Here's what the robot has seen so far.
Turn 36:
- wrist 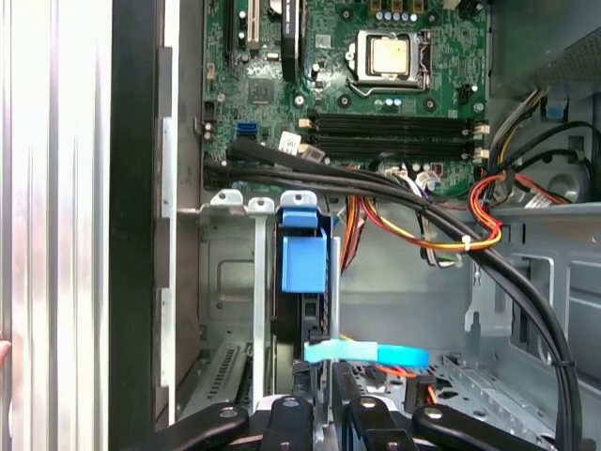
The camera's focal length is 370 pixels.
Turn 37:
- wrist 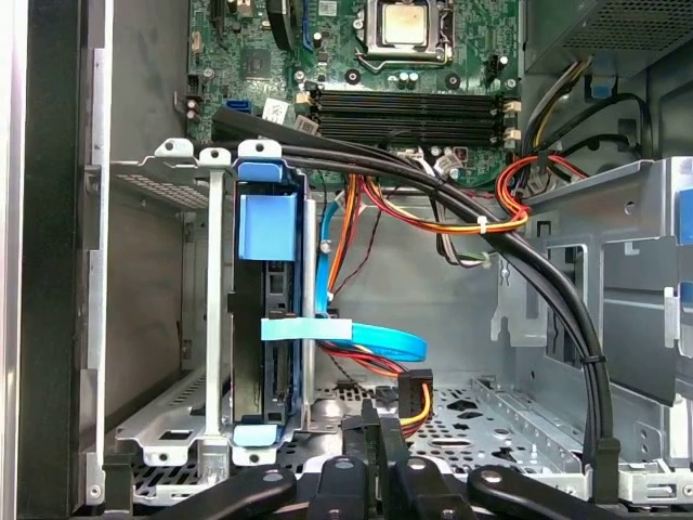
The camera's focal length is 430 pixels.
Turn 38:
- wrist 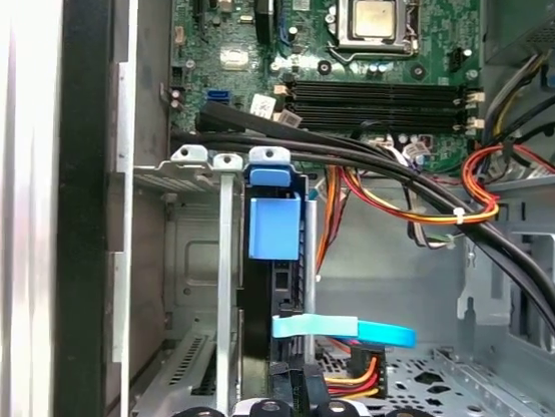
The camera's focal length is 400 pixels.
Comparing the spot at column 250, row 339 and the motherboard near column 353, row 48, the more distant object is the motherboard near column 353, row 48.
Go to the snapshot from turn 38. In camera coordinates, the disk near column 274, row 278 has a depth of 6.9 inches.
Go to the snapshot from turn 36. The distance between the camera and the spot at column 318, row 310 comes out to 7.2 inches.
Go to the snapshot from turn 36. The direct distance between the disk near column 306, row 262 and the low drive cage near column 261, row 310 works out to 1.3 inches.
